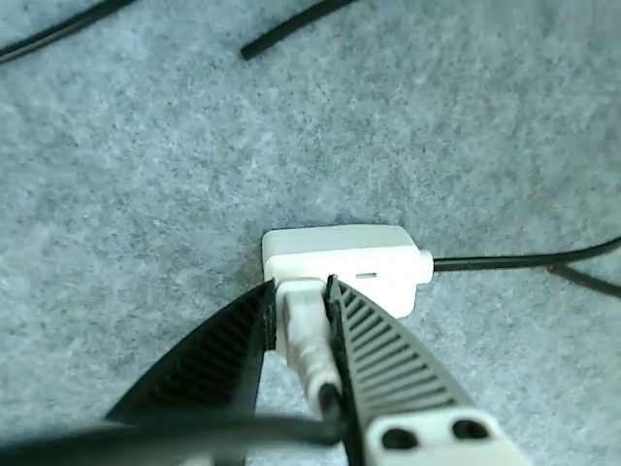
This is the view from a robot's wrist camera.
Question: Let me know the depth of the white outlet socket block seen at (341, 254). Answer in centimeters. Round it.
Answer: Approximately 13 centimeters.

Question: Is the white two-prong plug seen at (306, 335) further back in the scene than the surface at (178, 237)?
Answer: Nope.

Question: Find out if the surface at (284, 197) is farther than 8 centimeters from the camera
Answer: Yep.

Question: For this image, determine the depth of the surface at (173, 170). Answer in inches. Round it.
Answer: Approximately 5 inches.

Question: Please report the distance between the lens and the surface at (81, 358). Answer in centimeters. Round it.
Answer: Approximately 14 centimeters.

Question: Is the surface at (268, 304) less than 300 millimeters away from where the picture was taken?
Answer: Yep.

